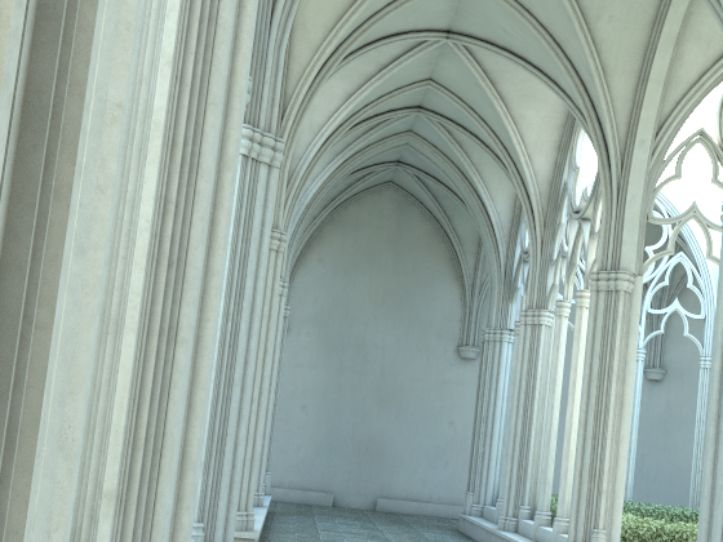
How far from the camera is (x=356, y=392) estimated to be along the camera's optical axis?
26863mm

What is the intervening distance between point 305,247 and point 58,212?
25.6 metres

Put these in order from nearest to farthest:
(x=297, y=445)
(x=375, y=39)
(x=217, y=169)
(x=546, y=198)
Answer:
(x=217, y=169) → (x=375, y=39) → (x=546, y=198) → (x=297, y=445)

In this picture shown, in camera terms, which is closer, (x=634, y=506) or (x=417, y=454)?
(x=634, y=506)

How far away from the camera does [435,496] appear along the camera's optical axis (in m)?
26.6

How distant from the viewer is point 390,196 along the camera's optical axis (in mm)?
27575

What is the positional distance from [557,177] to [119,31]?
52.4 feet

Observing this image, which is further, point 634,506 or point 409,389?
point 409,389

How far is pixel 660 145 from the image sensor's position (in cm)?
1461

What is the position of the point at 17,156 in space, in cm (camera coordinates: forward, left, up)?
(164, 48, 16)

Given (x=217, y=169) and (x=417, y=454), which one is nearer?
(x=217, y=169)

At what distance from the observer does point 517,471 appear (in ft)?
61.4

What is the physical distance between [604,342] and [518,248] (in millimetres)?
8160

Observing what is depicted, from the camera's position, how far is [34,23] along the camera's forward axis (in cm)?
167

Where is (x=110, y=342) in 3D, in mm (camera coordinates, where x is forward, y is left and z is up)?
(4807, 1035, -299)

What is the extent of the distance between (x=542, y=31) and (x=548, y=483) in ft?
22.0

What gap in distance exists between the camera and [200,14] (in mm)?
5070

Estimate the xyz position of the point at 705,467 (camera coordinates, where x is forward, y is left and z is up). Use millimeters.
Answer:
(9756, -3005, -1717)

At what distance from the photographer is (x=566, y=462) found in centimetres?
1594

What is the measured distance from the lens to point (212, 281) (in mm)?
5083

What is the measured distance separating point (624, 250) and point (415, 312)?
1296 cm

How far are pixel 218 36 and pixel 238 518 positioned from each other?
31.2 ft

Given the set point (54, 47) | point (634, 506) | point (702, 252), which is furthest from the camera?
point (702, 252)
